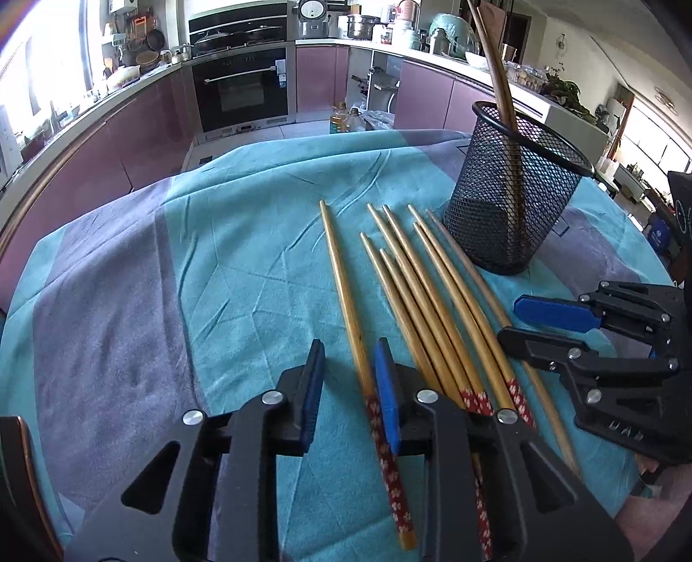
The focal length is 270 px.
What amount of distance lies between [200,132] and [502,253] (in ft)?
7.666

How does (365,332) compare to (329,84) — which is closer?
(365,332)

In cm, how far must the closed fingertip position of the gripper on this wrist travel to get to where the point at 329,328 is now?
1.4

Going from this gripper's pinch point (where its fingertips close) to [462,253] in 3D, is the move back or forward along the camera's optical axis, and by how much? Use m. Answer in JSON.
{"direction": "forward", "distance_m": 0.035}

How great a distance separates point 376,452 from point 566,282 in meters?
0.190

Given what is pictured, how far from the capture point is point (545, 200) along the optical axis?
0.378 ft

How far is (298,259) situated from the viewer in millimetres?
156

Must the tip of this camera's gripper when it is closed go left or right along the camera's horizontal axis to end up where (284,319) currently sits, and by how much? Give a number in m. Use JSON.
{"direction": "left", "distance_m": 0.033}

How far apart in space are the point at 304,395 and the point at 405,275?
96 millimetres

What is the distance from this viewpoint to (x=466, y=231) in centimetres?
16.1

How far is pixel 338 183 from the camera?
0.663ft

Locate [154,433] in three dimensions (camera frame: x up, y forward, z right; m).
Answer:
(-0.075, 0.086, -0.095)

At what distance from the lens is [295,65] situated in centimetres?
153.2

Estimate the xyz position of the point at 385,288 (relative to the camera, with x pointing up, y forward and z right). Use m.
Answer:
(-0.005, 0.147, 0.020)

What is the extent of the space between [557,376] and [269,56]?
2.278m

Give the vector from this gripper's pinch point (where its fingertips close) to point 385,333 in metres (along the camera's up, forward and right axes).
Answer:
(0.007, 0.001, 0.018)

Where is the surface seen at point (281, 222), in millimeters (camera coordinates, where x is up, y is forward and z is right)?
(39, 174, -46)

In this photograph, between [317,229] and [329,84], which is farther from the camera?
[329,84]

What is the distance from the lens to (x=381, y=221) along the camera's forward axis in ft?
0.583

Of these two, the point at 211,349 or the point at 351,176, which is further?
the point at 351,176

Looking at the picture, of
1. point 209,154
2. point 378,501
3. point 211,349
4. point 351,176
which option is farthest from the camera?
point 209,154

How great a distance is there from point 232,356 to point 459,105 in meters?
1.035

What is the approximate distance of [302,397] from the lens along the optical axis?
0.078 meters

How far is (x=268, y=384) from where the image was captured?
11.1 centimetres

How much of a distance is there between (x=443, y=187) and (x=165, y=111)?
5.725ft

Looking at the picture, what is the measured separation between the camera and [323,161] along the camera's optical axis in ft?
0.696

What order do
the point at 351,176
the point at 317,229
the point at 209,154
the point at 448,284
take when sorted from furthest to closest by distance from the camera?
the point at 209,154, the point at 351,176, the point at 317,229, the point at 448,284
